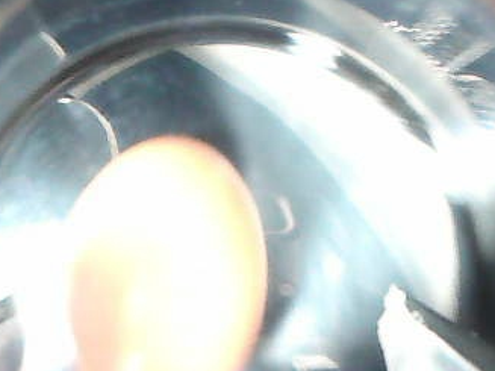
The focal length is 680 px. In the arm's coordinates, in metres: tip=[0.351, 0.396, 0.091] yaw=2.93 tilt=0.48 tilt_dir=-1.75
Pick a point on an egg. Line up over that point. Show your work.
Egg: pixel (167, 285)
Spot straight below the gripper: (206, 306)
Offset right in the picture ≈ -0.007 m
Offset up in the picture ≈ 0.005 m
Picture right, in the arm's axes = (cos(yaw), sin(yaw)) = (cos(2.93), sin(2.93)) = (-0.978, 0.210)
Picture up, in the arm's axes = (-sin(yaw), cos(yaw)) = (-0.210, -0.978)
Move = offset right * picture right + offset up * picture up = -0.007 * (-0.978, 0.210) + 0.005 * (-0.210, -0.978) = (0.006, -0.006) m
Goal = tip + move = (0.351, 0.396) + (0.006, -0.006) = (0.357, 0.390) m
Distance to move = sqrt(0.006^2 + (-0.006)^2) = 0.008 m
Lined up to begin with (within 0.02 m)? 0.008 < 0.02, so yes
